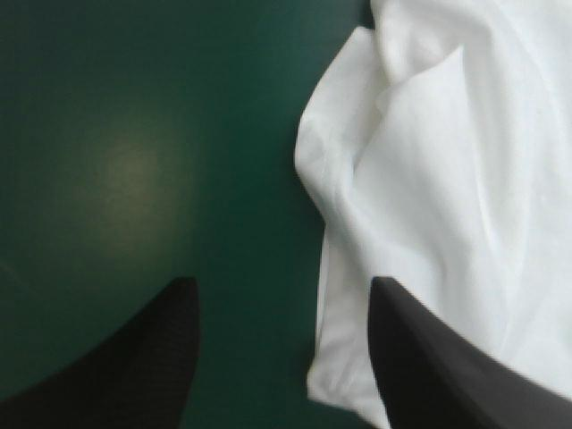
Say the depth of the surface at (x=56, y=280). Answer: From the viewpoint of this photo, the surface at (x=56, y=280) is 8.5 inches away.
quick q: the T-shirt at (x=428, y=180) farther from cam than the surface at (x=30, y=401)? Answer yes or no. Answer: yes
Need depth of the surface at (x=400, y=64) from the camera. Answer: Seen from the camera, the surface at (x=400, y=64) lies at a depth of 7.6 inches.
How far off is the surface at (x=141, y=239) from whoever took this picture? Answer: Judging by eye, the surface at (x=141, y=239) is 8.3 inches from the camera.
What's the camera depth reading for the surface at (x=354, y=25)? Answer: The estimated depth of the surface at (x=354, y=25) from the camera is 7.6 inches.
